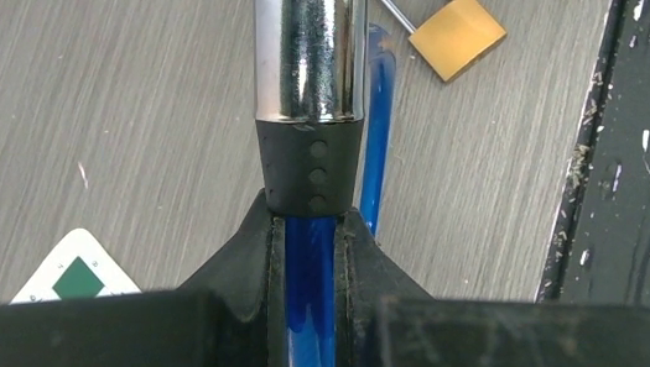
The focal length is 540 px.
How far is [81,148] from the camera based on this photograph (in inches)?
18.23

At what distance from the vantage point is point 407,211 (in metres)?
0.394

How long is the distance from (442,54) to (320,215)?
0.302 metres

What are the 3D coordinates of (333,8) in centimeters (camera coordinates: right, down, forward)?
(0.2, -3.4, 10.2)

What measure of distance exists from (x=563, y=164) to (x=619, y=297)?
0.308 ft

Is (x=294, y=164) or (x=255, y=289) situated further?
(x=294, y=164)

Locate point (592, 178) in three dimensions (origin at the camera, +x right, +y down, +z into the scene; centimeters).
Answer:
(18.5, -0.4, 36.6)

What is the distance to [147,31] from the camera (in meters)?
0.459

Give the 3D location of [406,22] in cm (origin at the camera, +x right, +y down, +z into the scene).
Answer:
(6.2, -12.2, 39.9)

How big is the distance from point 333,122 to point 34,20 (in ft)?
1.604

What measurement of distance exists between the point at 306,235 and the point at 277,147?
0.020 metres

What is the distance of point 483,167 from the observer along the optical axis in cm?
38.4

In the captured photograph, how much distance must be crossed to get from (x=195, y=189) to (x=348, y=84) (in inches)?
13.62

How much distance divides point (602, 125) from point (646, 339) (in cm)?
37.6

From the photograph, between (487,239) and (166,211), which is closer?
(487,239)

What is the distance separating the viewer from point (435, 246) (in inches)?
15.25

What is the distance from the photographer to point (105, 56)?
466mm

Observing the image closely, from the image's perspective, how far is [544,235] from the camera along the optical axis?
1.218 feet

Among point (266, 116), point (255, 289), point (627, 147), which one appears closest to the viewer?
point (255, 289)

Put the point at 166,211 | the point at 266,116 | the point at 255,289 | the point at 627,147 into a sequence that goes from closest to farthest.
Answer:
1. the point at 255,289
2. the point at 266,116
3. the point at 627,147
4. the point at 166,211

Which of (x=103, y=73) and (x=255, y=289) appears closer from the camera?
(x=255, y=289)

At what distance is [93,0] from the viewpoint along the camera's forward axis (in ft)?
1.560

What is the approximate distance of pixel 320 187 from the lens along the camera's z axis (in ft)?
0.366
